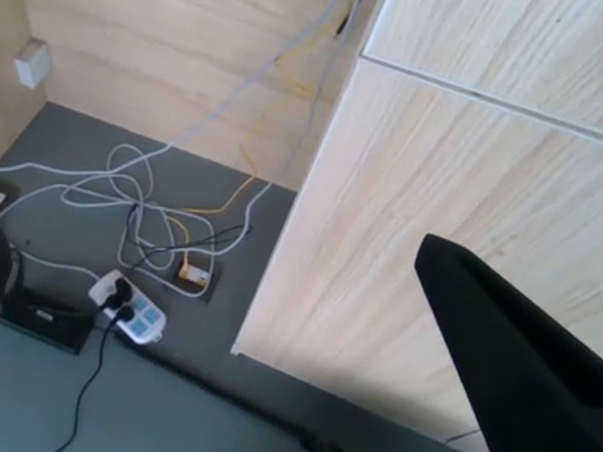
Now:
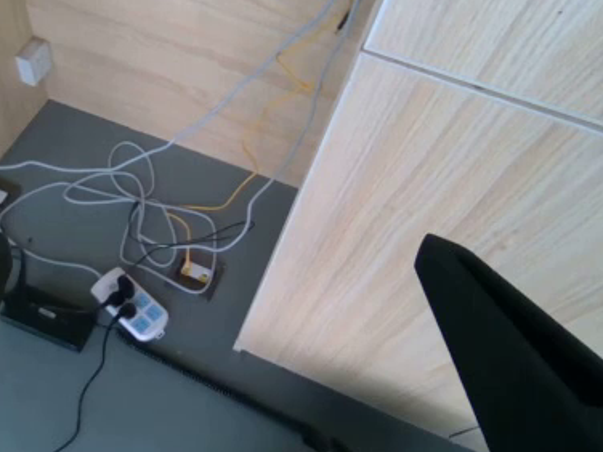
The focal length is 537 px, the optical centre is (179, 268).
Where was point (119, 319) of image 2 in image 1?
[117, 322]
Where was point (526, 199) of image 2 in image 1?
[524, 205]
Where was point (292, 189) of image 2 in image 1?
[291, 193]
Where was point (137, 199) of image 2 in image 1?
[135, 202]
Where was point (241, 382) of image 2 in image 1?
[238, 385]
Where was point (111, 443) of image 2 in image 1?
[108, 446]
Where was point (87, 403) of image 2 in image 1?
[84, 405]
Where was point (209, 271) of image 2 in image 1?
[207, 274]
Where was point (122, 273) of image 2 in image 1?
[120, 275]
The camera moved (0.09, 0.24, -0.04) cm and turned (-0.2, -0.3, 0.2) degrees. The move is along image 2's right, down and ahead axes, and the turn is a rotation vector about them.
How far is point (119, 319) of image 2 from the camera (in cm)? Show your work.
Match in image 1: (117, 322)
Lens distortion: small
With the camera's turn undone = (117, 322) rotated by (0.2, 0.3, -0.2) degrees = (120, 320)
Disparity in x = 120 − 119 = 1 px, too small to triangulate
Depth ≈ 103.2 cm
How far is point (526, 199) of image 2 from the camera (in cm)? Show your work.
Match in image 1: (524, 205)
Lens distortion: small
With the camera's turn undone = (524, 205) rotated by (0.2, 0.3, -0.2) degrees = (528, 202)
Disparity in y = 202 − 199 = 3 px, too small to triangulate
Depth ≈ 48.3 cm
